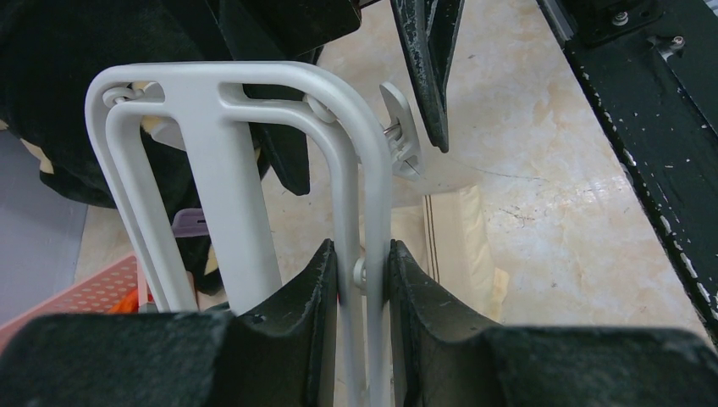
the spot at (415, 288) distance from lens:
3.7 in.
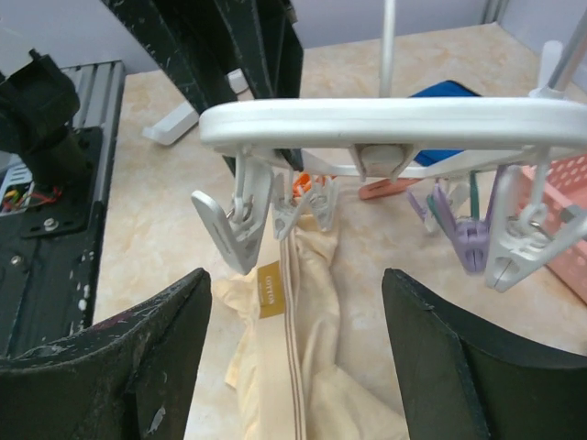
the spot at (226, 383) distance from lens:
13.2 in.
